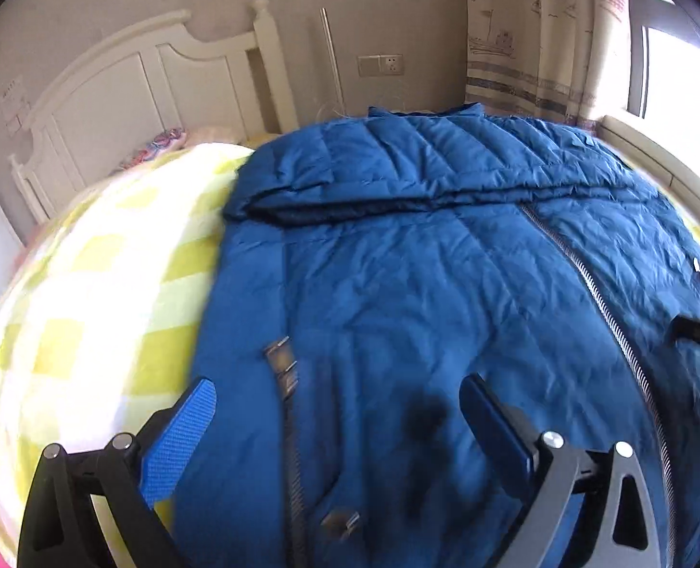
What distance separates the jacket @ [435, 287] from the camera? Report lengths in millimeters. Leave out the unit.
169
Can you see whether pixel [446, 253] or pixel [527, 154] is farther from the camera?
pixel [527, 154]
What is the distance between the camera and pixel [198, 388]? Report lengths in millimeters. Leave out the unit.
92
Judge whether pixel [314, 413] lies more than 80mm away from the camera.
Yes.
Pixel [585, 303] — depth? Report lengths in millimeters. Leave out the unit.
139
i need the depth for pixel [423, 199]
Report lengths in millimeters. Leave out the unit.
221
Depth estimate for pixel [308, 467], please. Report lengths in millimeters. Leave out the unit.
110
